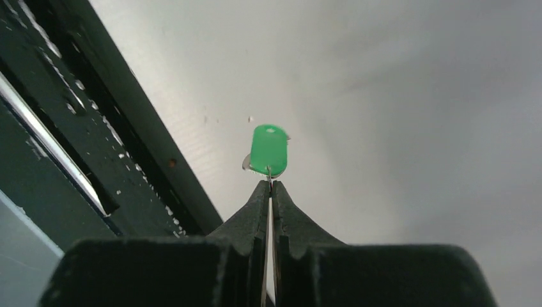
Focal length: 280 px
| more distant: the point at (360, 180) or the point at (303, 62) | the point at (360, 180) |
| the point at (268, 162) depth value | 15.4 centimetres |
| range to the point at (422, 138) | 26.3 centimetres |
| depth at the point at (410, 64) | 23.4 centimetres |
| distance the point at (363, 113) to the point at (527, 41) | 15.0 centimetres |
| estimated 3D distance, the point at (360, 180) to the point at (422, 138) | 7.1 centimetres |
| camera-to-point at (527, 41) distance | 23.4 centimetres |
